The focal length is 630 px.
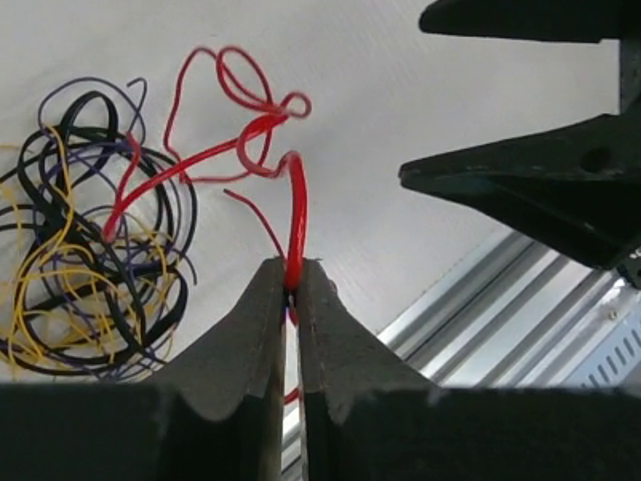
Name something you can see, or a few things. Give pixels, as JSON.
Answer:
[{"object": "red cable", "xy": [296, 214]}]

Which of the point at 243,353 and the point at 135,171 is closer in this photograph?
the point at 243,353

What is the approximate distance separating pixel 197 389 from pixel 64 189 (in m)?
0.32

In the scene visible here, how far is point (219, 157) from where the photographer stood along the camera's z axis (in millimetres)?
391

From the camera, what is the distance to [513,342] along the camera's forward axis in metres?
0.48

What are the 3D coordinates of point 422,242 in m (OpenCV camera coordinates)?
(0.072, 0.001, 0.447)

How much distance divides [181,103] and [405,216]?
17.1 cm

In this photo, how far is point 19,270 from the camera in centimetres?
34.5

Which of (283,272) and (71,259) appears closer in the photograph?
(283,272)

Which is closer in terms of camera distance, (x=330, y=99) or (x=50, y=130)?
(x=50, y=130)

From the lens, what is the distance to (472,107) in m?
0.46

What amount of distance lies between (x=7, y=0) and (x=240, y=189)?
17.5 cm

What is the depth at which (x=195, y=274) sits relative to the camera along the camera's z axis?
38.8cm

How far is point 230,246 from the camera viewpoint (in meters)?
0.40

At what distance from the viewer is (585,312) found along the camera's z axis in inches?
19.85

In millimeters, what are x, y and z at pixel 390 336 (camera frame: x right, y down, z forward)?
(48, 65, 439)

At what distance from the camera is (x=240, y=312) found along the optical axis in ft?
0.35

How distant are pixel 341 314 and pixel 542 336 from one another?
1.380 feet
